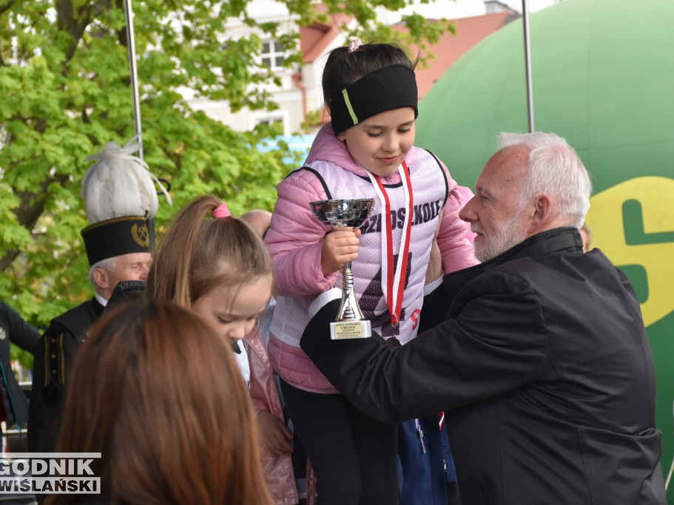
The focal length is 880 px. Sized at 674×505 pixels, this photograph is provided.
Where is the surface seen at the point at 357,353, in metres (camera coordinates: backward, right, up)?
(-2.80, 0.07, -0.32)

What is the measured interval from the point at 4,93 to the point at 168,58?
186 centimetres

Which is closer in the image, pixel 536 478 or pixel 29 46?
pixel 536 478

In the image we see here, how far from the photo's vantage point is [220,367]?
146cm

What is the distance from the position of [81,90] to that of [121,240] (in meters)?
5.29

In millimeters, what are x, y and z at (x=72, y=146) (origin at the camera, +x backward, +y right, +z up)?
(-8919, -2698, 1081)

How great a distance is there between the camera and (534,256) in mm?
2866

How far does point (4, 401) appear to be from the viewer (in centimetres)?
596

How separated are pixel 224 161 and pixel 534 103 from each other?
4146 millimetres

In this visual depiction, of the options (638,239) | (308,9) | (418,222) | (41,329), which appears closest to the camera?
(418,222)

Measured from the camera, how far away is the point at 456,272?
3.00 meters

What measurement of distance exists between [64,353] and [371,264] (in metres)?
1.68

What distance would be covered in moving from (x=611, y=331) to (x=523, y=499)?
0.59 meters

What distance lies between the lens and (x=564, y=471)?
2.67 metres

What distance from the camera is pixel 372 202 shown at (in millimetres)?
2830

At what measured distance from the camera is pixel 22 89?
28.7ft

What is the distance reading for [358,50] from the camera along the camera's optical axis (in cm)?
321

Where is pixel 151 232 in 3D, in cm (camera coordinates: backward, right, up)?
(-506, -107, 12)

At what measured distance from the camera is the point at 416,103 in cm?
319

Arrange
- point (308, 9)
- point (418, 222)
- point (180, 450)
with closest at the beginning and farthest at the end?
point (180, 450) < point (418, 222) < point (308, 9)

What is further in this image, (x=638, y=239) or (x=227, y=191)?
(x=227, y=191)

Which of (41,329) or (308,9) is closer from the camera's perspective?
(41,329)

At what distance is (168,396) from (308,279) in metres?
1.48
